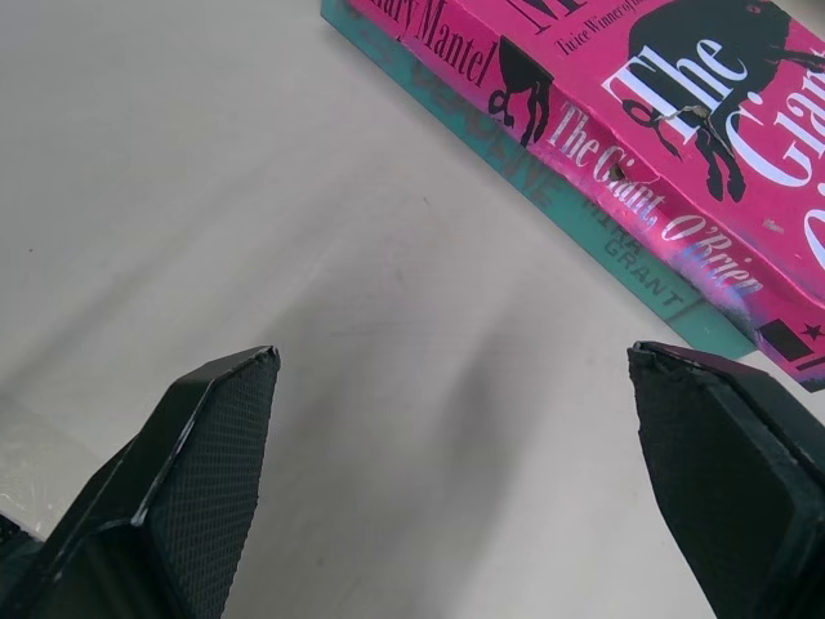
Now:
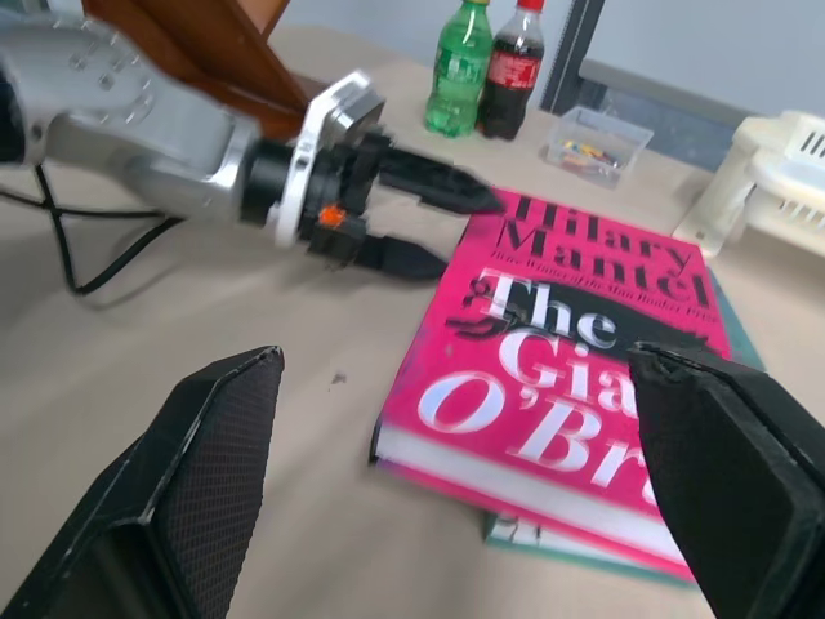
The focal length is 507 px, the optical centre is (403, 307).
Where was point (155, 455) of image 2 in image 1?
on the gripper
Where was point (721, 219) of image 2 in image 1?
out of view
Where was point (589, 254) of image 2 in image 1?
out of view
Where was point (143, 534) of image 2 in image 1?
on the gripper
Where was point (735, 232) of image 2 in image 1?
out of view
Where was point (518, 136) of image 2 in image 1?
out of view
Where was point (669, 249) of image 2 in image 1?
out of view
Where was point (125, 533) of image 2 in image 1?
on the gripper
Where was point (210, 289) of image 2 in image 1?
out of view
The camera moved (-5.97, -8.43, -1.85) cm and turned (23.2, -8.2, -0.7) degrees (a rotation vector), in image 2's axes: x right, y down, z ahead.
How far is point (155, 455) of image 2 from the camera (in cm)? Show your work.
Match in image 1: it moves with the camera, so can't triangulate
Estimated depth ≈ 6.3 cm
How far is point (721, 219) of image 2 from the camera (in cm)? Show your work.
Match in image 1: out of view, so can't triangulate
Estimated depth ≈ 50.3 cm
